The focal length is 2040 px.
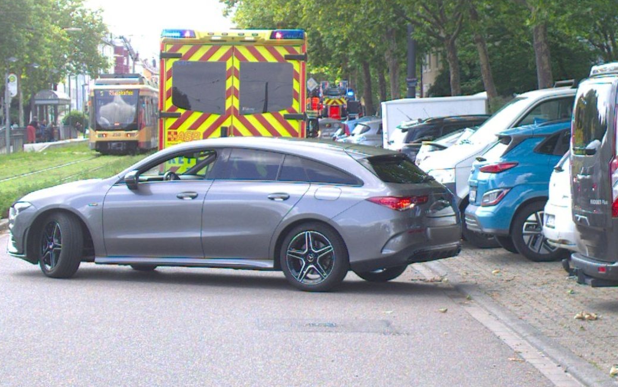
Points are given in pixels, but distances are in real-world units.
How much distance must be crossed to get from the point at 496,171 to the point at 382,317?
257 inches

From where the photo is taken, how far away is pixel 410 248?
61.9 ft

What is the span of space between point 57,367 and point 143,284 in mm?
6756

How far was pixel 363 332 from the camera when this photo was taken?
15.4 metres

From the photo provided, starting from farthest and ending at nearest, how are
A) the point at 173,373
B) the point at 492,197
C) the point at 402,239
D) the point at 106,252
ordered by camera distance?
1. the point at 492,197
2. the point at 106,252
3. the point at 402,239
4. the point at 173,373

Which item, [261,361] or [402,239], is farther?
[402,239]

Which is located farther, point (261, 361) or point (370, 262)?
point (370, 262)

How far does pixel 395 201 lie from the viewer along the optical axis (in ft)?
62.3

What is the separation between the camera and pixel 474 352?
14209 mm

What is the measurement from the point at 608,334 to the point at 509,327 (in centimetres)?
121

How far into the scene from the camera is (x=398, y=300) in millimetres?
18320

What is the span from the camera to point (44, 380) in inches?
481

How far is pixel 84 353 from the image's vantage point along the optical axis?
44.8 ft

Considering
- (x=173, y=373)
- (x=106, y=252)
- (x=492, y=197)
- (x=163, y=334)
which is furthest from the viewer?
(x=492, y=197)

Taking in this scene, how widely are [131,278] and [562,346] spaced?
6929 millimetres

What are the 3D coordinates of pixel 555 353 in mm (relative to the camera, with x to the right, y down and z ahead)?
(1732, 1114, 14340)

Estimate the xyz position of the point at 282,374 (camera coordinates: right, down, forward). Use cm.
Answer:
(-17, 112, 1273)

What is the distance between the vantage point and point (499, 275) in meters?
20.9

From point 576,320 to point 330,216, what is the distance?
3.49m

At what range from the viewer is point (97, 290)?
1893 centimetres

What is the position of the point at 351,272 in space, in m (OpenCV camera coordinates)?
(0.40, 0.73, 19.15)

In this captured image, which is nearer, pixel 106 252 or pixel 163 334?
pixel 163 334

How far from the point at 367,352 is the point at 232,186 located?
5.68 metres
